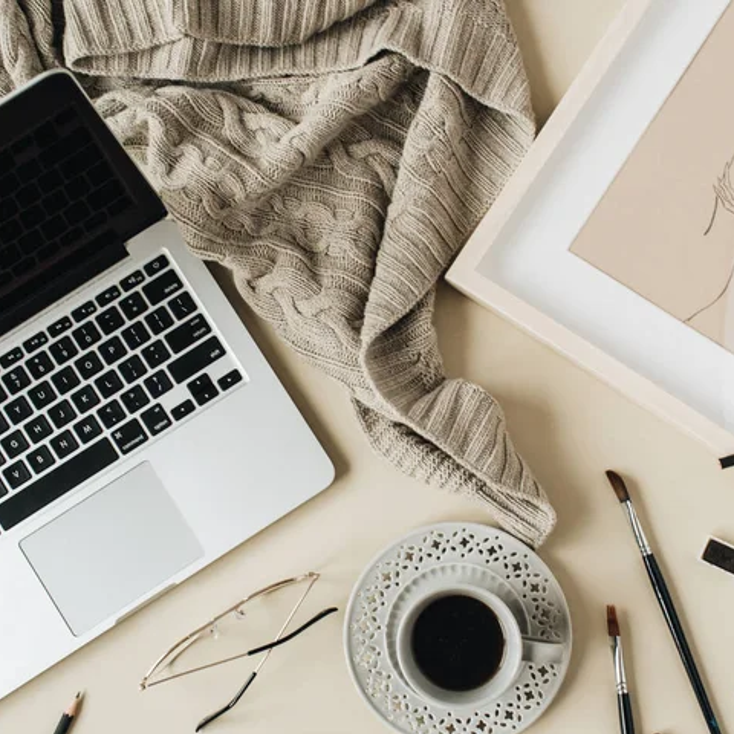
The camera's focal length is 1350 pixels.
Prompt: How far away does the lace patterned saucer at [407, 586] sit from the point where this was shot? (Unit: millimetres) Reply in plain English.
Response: Looking through the camera, the lace patterned saucer at [407, 586] is about 911 mm away.

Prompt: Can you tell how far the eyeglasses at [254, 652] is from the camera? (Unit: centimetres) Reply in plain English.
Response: From the viewpoint of this photo, the eyeglasses at [254, 652] is 92.5 cm away.

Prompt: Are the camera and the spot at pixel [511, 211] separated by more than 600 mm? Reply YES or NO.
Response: YES

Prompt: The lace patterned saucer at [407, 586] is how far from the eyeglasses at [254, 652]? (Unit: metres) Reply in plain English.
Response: Taking depth into account, the eyeglasses at [254, 652] and the lace patterned saucer at [407, 586] are 0.116 m apart.

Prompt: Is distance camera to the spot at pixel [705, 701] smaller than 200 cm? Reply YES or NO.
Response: YES

